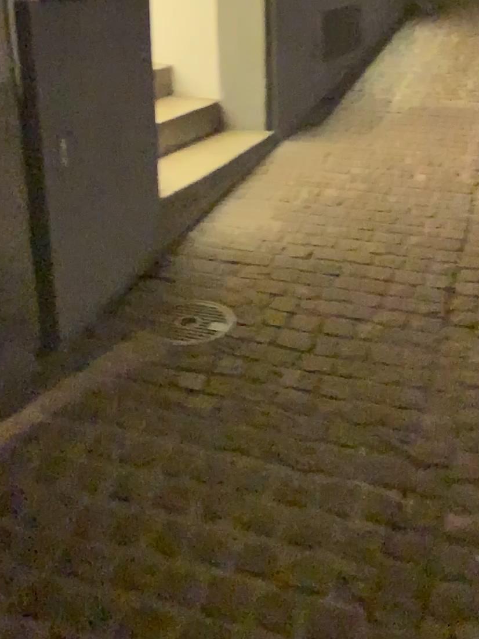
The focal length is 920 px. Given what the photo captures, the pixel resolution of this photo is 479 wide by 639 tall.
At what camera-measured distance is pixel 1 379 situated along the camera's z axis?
2.46m

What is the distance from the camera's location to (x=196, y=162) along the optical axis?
3.95 metres

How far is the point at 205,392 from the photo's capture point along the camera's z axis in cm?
255

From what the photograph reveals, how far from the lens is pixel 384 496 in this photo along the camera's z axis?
216cm

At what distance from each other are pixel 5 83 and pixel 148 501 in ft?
3.62

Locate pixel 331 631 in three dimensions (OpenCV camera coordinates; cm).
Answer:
(18, 59, 182)

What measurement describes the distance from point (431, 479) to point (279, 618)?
0.56 m

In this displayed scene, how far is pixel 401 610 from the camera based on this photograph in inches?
73.4

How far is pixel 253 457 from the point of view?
2.29 m

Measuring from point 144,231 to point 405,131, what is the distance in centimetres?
196

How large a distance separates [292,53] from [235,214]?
130 cm

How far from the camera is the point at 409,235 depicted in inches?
136

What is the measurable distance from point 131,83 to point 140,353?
2.93ft

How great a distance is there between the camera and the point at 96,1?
2.66m

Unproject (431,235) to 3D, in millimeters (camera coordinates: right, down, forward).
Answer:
(729, -315, 3451)

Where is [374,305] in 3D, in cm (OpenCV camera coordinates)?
(44, -5, 298)

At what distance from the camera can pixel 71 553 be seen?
201cm
